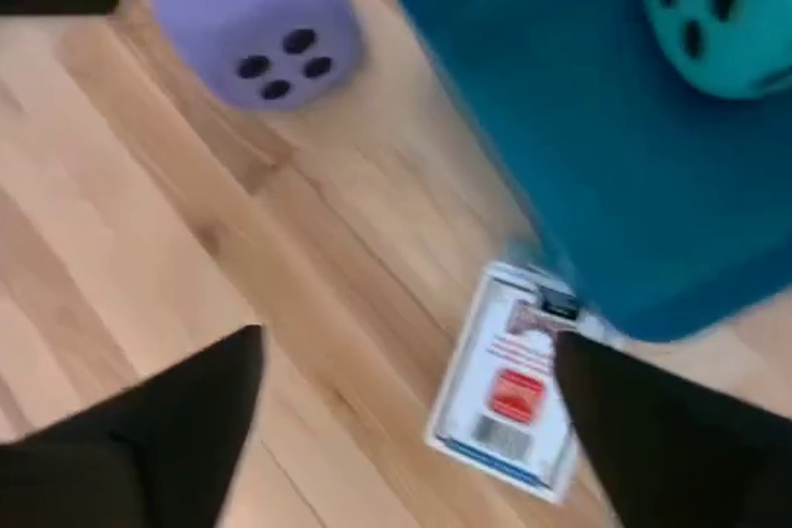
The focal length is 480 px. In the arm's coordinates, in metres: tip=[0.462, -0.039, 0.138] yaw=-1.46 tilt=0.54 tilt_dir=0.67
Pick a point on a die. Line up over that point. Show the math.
Die: pixel (272, 50)
Going straight down, the gripper lands at: (465, 328)
Offset right in the picture: about -0.080 m
Offset up in the picture: about 0.127 m
Picture right, in the arm's axes = (cos(yaw), sin(yaw)) = (cos(-1.46), sin(-1.46)) = (0.111, -0.994)
Picture up, in the arm's axes = (-sin(yaw), cos(yaw)) = (0.994, 0.111)
Move = offset right * picture right + offset up * picture up = -0.080 * (0.111, -0.994) + 0.127 * (0.994, 0.111) = (0.117, 0.094) m
New position = tip + move = (0.462, -0.039) + (0.117, 0.094) = (0.579, 0.055) m
Length of the move = sqrt(0.117^2 + 0.094^2) = 0.150 m
Lined up before the move (within 0.02 m)? 0.150 >= 0.02, so no
